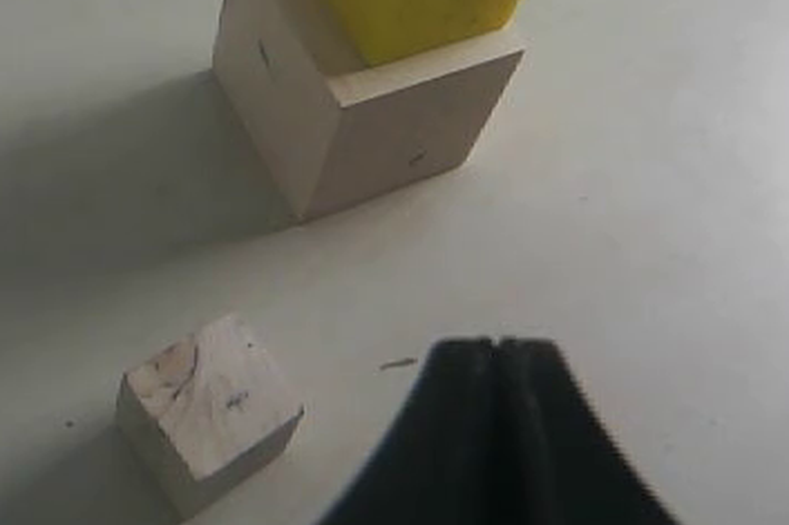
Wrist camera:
Across, is the small cube at x=206, y=407 bigger than 3 centimetres?
1) No
2) Yes
Answer:
2
distance from camera to the small cube at x=206, y=407?
1) 15 centimetres
2) 22 centimetres
3) 33 centimetres
Answer:
3
